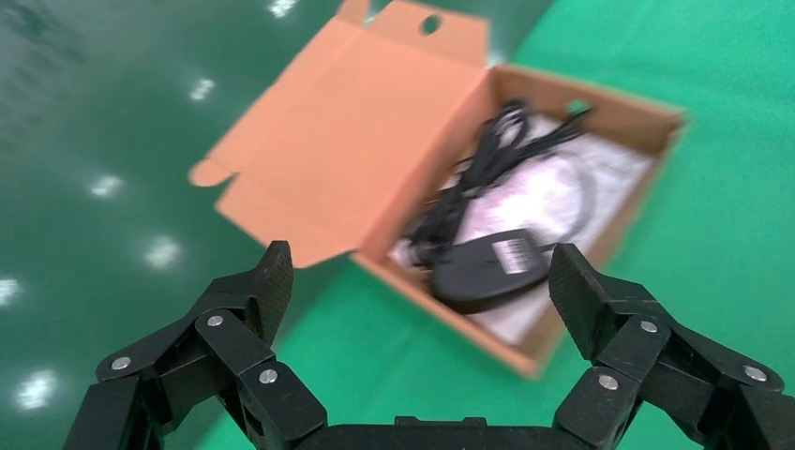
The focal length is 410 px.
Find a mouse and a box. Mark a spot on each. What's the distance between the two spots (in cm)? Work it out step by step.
Mouse: at (487, 267), depth ≈ 34.2 cm
Box: at (468, 323), depth ≈ 32.5 cm
Offset across the image ≈ 4.7 cm
Depth offset = 34.2 - 32.5 = 1.7 cm
Straight-line distance = sqrt(offset across the image^2 + depth offset^2) = sqrt(4.7^2 + 1.7^2) = 5.0 cm
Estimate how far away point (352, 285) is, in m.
0.394
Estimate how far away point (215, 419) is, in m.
0.384
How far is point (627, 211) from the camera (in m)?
0.330
